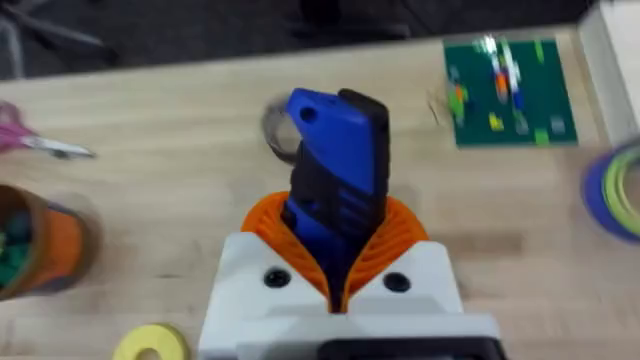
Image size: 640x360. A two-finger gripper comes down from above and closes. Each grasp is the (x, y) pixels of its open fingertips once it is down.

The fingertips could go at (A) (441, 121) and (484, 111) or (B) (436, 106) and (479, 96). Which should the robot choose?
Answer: B

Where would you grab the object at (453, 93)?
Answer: [[435, 98], [477, 103]]

